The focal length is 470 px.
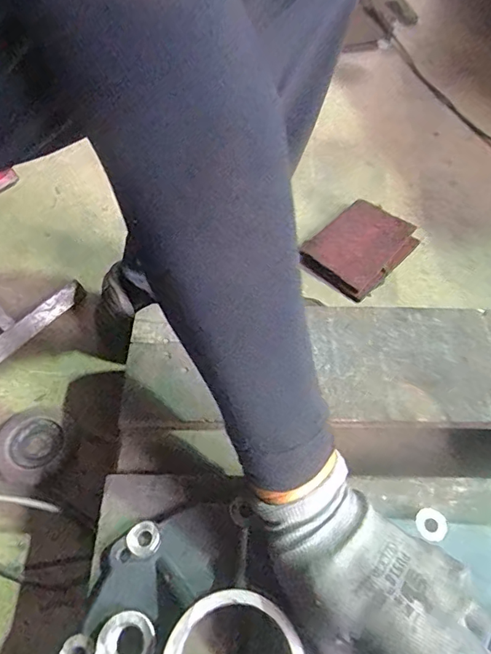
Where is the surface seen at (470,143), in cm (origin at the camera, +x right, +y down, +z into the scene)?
(40.4, -33.0, 83.6)

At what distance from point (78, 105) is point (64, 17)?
1.46 inches

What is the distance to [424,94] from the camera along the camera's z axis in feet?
2.99

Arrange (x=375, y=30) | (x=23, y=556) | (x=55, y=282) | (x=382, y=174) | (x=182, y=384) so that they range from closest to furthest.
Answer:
1. (x=182, y=384)
2. (x=23, y=556)
3. (x=55, y=282)
4. (x=382, y=174)
5. (x=375, y=30)

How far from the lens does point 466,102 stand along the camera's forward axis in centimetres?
91.9

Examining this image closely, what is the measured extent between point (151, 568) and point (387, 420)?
0.737 feet

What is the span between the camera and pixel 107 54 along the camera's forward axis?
212mm

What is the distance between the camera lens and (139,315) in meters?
0.47

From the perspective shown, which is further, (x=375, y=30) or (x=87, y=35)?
(x=375, y=30)

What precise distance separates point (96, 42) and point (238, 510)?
1.029ft

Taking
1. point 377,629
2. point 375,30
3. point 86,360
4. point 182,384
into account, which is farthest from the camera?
point 375,30

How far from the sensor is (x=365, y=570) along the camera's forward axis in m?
0.27

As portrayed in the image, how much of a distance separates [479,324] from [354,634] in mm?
319

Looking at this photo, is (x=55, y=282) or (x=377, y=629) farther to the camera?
(x=55, y=282)

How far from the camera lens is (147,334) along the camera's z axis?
45.8cm

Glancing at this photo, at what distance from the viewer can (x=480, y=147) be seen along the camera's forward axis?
82.8 centimetres

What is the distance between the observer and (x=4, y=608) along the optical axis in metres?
0.46

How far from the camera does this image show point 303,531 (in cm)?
28.6

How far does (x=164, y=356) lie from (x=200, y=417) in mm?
69

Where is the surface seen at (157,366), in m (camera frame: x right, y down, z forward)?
(-0.081, 0.036, 0.441)

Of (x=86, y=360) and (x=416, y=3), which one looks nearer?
(x=86, y=360)

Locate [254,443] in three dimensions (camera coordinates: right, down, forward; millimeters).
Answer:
(5, 68, 278)

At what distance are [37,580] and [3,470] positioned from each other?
0.12m
